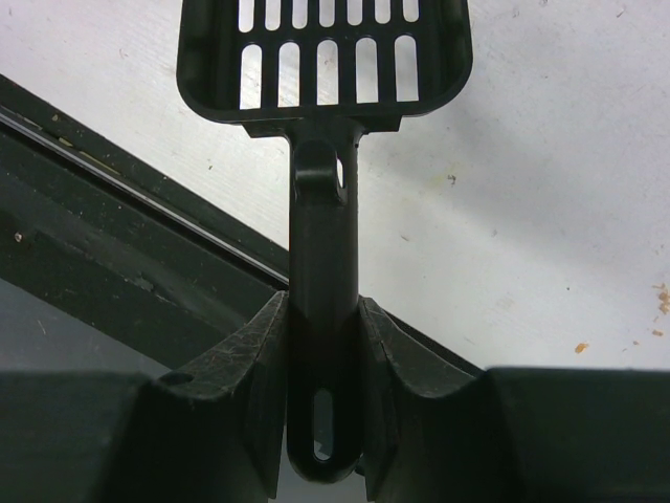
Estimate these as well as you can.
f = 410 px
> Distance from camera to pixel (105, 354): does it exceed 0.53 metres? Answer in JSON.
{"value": false}
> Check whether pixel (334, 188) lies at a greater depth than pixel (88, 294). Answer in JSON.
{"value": false}
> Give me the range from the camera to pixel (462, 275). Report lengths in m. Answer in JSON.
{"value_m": 0.285}
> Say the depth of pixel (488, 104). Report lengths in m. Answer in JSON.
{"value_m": 0.235}
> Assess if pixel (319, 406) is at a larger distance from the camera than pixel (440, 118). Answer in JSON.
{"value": false}
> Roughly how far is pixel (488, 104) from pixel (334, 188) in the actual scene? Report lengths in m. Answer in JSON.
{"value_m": 0.158}
